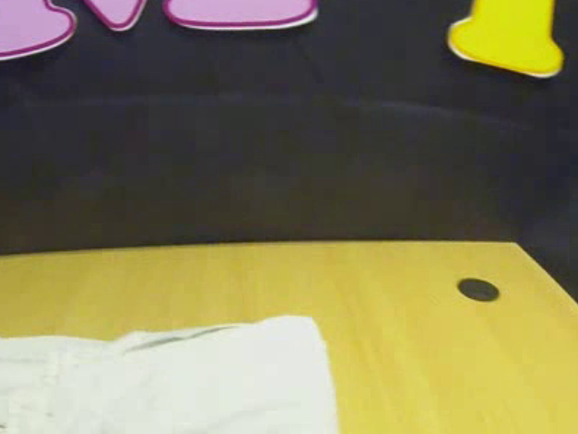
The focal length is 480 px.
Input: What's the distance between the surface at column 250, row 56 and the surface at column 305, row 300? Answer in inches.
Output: 12.2 inches
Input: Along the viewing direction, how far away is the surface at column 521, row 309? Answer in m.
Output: 0.504 metres
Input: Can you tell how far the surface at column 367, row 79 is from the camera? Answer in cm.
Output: 51.7 centimetres
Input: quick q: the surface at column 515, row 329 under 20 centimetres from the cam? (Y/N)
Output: N
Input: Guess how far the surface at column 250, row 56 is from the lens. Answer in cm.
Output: 48.6 centimetres
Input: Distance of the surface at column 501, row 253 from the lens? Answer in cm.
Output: 63.5 centimetres
